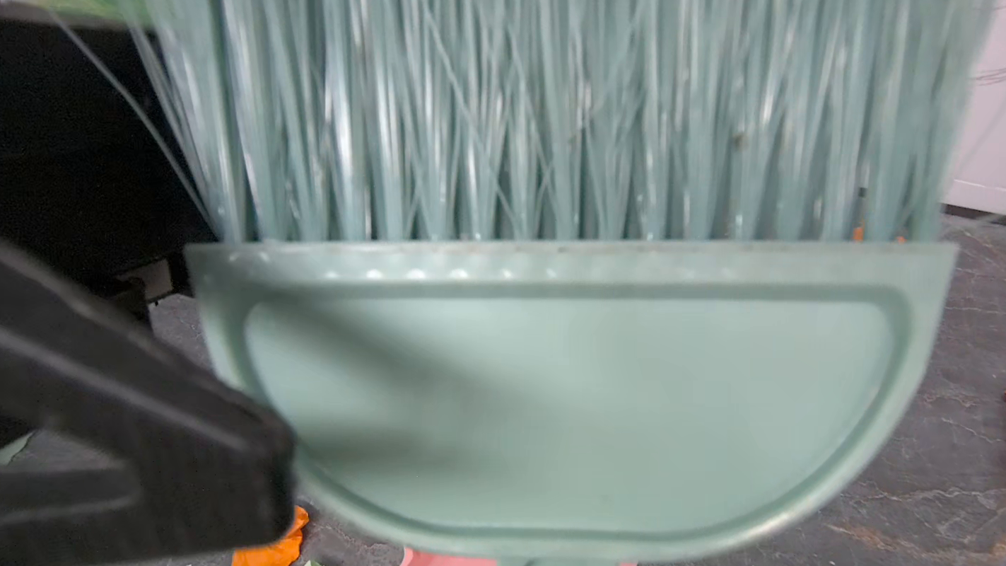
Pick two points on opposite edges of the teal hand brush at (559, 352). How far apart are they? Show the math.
Actual size ≈ 11.6 cm
Opposite edges: (211, 352), (929, 352)
Size in the image = 929 - 211 = 718 px
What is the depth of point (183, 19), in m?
0.066
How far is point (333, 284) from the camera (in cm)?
7.4
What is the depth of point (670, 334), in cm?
7.3
